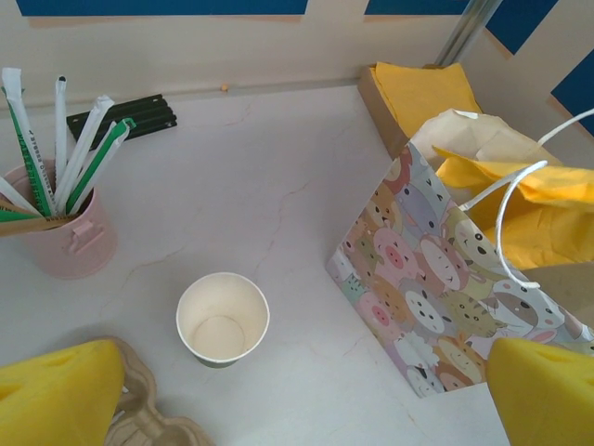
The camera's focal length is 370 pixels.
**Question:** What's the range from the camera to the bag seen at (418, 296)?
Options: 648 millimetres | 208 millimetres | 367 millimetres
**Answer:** 367 millimetres

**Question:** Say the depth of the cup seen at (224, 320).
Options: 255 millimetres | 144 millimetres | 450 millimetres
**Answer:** 450 millimetres

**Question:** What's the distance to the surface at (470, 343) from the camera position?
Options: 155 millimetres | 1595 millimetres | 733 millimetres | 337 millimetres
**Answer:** 337 millimetres

